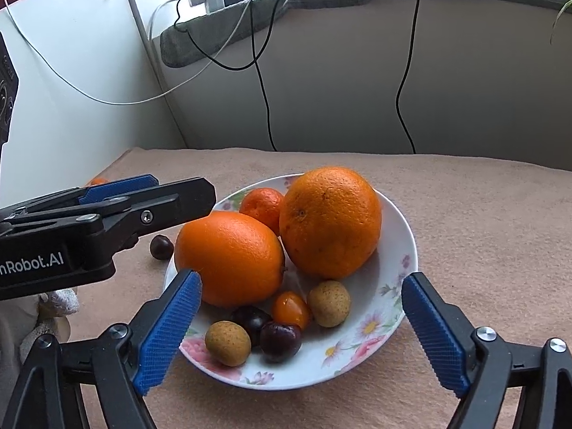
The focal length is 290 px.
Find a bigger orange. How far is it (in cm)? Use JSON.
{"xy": [332, 210], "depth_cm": 16.3}
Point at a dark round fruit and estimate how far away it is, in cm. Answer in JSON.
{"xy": [280, 340], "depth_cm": 14.0}
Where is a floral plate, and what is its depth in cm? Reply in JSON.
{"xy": [327, 353], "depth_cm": 14.0}
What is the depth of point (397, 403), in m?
0.122
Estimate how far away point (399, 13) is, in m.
0.302
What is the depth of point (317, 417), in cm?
12.5
